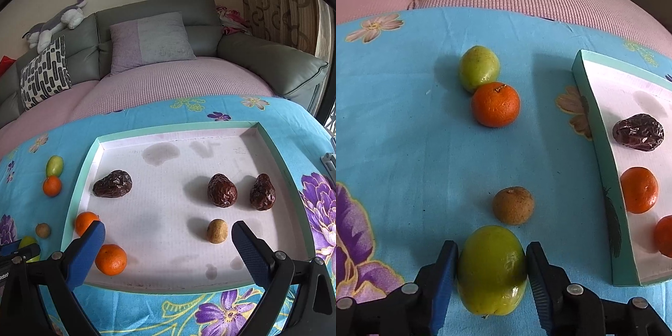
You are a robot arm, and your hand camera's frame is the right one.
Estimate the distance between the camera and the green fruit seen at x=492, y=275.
From the viewpoint of this photo, the green fruit seen at x=492, y=275 is 9.6 cm away.
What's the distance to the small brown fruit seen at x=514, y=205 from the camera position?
The z-distance from the camera to the small brown fruit seen at x=514, y=205 is 13.1 cm.
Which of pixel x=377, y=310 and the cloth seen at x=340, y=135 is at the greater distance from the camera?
Between pixel x=377, y=310 and the cloth seen at x=340, y=135, the one lying at greater depth is the cloth seen at x=340, y=135.
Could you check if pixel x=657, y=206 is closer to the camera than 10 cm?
no
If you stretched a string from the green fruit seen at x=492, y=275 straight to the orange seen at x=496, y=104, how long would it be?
From the green fruit seen at x=492, y=275 to the orange seen at x=496, y=104 it is 11.7 cm.
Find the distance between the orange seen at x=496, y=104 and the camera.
From the viewpoint of this photo, the orange seen at x=496, y=104 is 16.1 cm away.
